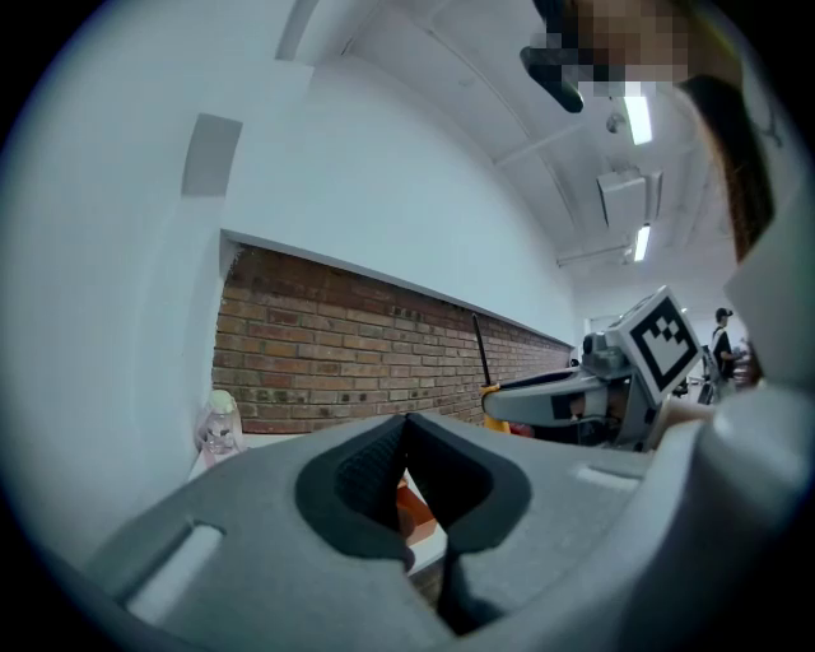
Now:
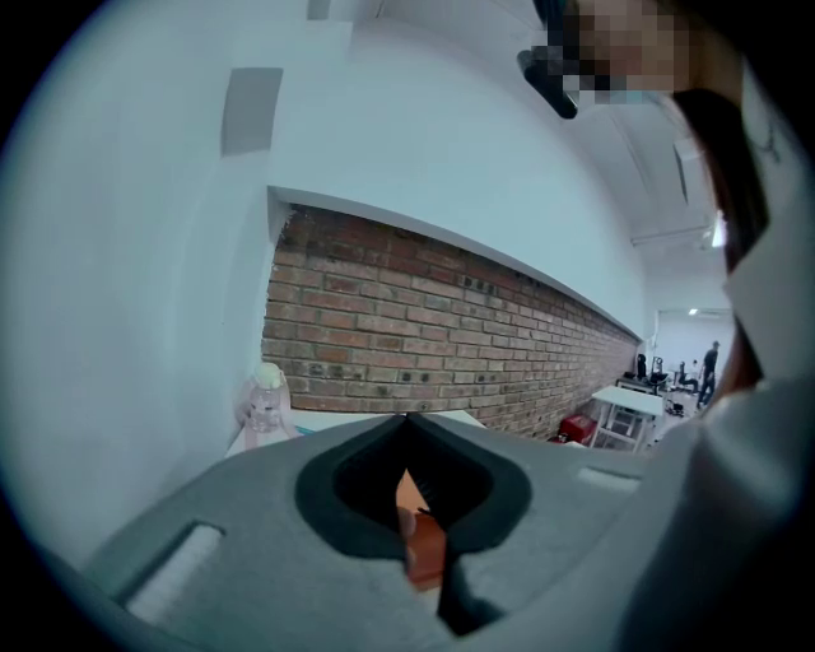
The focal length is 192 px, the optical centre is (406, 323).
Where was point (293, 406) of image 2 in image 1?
[243, 430]
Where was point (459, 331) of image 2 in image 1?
[391, 355]
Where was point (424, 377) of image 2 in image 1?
[362, 397]
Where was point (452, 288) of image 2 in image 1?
[383, 317]
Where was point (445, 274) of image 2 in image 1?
[376, 305]
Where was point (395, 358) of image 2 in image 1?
[334, 381]
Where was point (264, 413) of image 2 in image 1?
[219, 436]
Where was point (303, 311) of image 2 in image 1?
[249, 342]
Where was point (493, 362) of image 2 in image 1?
[424, 379]
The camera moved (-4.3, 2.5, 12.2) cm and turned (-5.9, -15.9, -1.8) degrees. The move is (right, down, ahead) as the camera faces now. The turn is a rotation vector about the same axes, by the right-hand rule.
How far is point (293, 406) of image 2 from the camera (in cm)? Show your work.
Same point in image 1: (243, 430)
Lens distortion: too large to triangulate
Depth ≈ 57.5 cm
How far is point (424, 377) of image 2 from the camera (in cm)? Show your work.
Same point in image 1: (362, 397)
Lens distortion: small
With the camera's turn undone = (362, 397) rotated by (5.9, 15.9, 1.8) degrees = (415, 373)
Parallax in x = 415 - 424 = -9 px, too small to triangulate
Depth ≈ 73.8 cm
